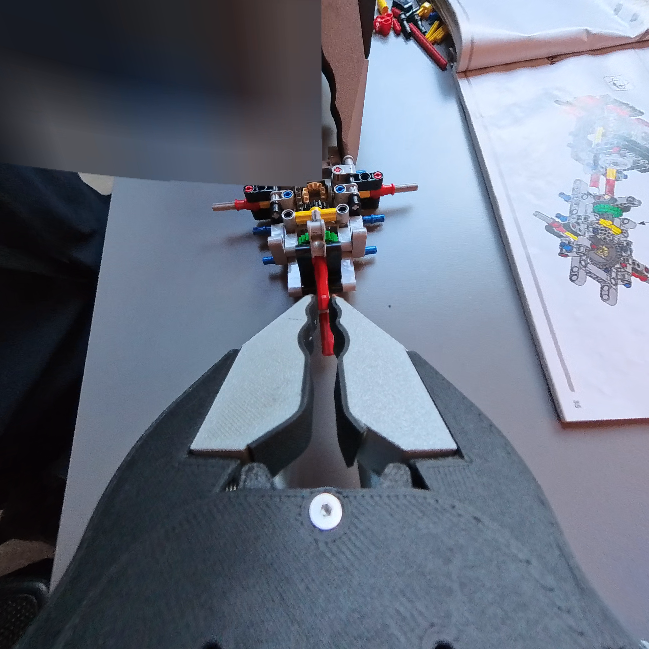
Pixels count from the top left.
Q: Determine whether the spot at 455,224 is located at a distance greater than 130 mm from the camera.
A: Yes.
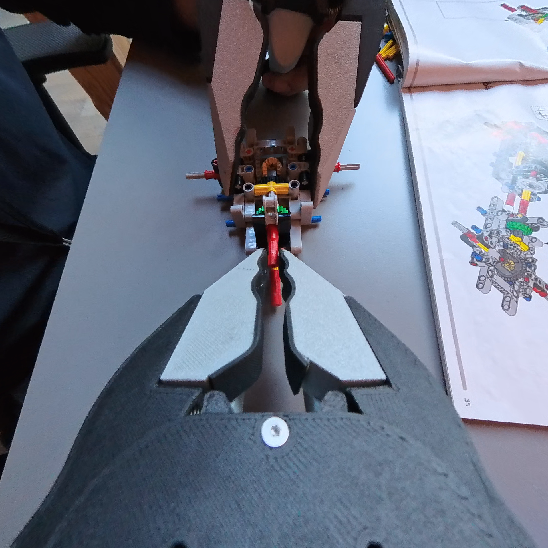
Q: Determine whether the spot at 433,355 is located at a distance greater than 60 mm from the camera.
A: Yes.
